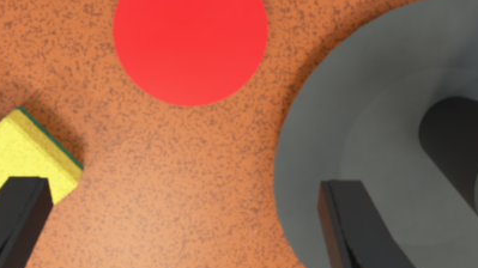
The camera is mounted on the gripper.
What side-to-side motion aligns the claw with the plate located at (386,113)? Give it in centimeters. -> Around 12.4 centimeters right.
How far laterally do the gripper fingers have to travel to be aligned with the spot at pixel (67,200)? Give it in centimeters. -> 10.1 centimeters left or so.
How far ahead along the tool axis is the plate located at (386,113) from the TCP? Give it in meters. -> Something like 0.195 meters.
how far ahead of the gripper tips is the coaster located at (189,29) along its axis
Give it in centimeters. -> Roughly 19.4 centimeters ahead of the tips.
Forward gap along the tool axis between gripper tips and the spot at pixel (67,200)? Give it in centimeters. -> Still 16.3 centimeters.
